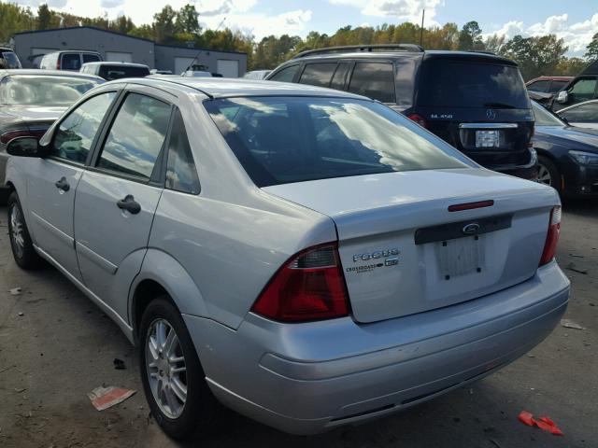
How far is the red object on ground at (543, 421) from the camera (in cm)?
289.3
